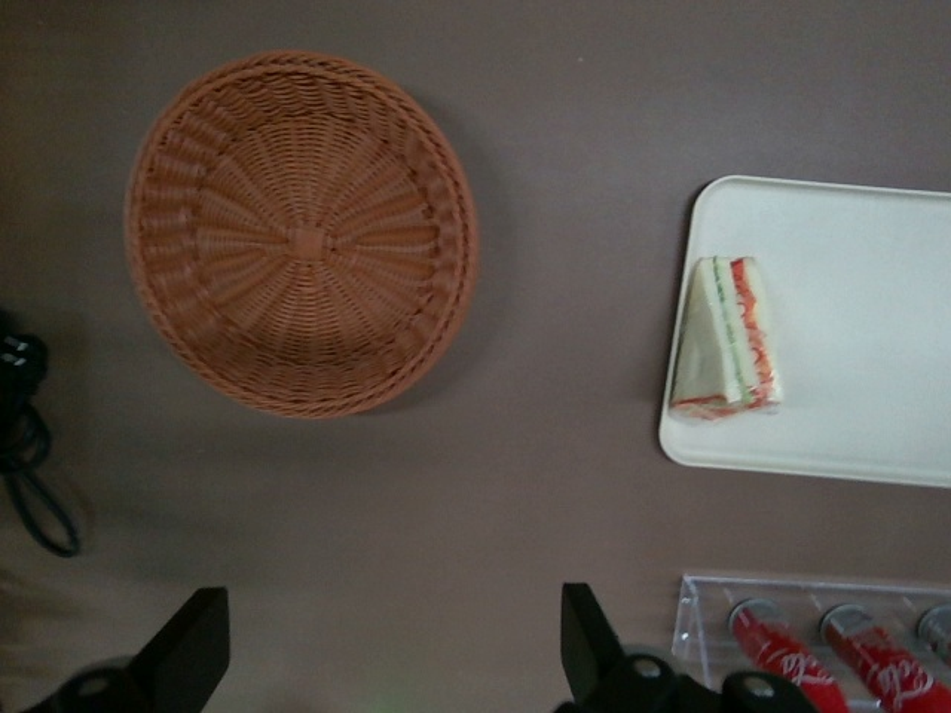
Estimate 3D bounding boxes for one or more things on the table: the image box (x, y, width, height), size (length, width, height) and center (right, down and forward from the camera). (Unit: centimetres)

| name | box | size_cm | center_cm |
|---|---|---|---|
| round wicker basket | [126, 52, 351, 365] | [28.6, 28.3, 5.4] | [-14.4, -9.7, 50.1] |

